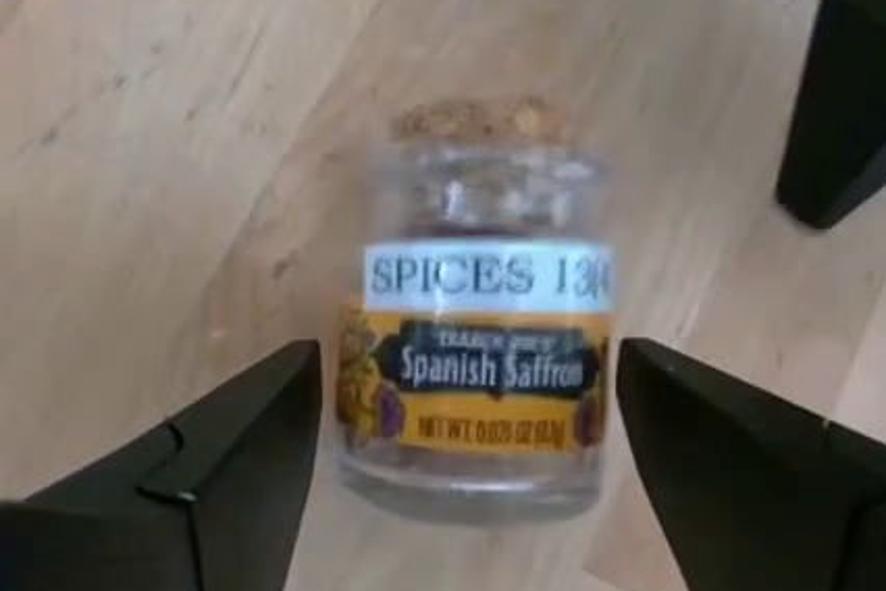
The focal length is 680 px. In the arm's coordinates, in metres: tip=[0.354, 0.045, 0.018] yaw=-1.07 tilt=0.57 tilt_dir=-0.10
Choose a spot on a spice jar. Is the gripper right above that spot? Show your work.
Spice jar: pixel (471, 390)
Going straight down, the gripper lands at: (468, 362)
Gap right in the picture ≈ -0.008 m
Gap up in the picture ≈ -0.002 m
Picture right, in the arm's axes = (cos(yaw), sin(yaw)) = (cos(-1.07), sin(-1.07)) = (0.480, -0.877)
Picture up, in the arm's axes = (-sin(yaw), cos(yaw)) = (0.877, 0.480)
Move = gap right × picture right + gap up × picture up = -0.008 × (0.480, -0.877) + (-0.002) × (0.877, 0.480) = (-0.006, 0.006) m
Target = tip + move = (0.354, 0.045) + (-0.006, 0.006) = (0.348, 0.051) m
Length of the move = √((-0.006)² + 0.006²) = 0.008 m
Lined up (within 0.02 m)? 0.008 < 0.02, so yes
